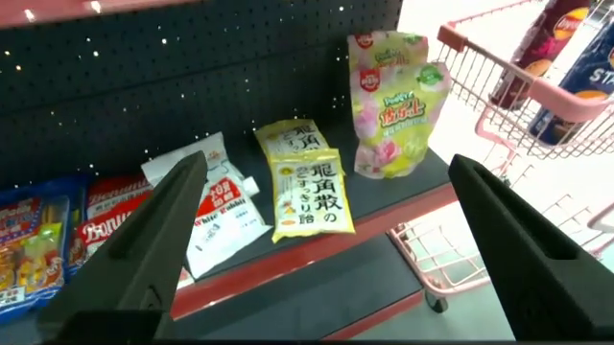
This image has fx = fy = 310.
Looking at the yellow candy pouch at (310, 202), how wide is it? I need it in cm. A rough figure will do.
12 centimeters
Tell me the distance between the yellow candy pouch at (310, 202) and the can at (554, 25). I need it in cm. A rough figure will do.
48 centimeters
What's the depth of the can at (554, 25) in this frame? I need it in cm. A rough figure will do.
50 centimeters
